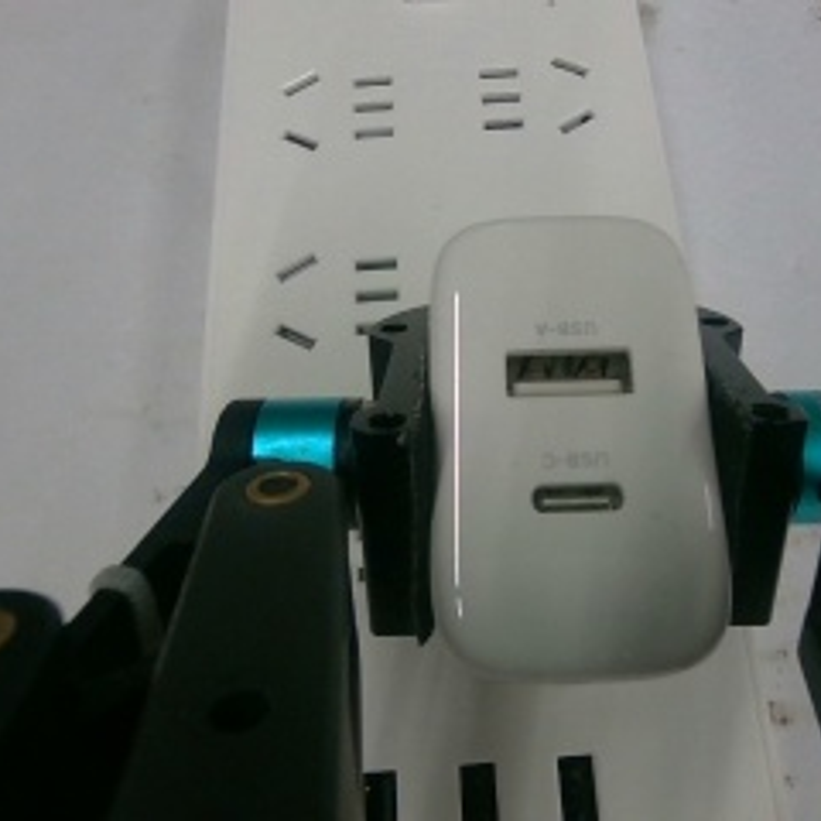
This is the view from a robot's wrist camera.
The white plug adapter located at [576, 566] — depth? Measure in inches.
3.4 in
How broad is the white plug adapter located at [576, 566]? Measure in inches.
1.3 in
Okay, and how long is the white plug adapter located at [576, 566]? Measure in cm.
5.9 cm
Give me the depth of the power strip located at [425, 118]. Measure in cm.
14.4 cm
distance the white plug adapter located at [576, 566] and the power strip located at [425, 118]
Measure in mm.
97 mm
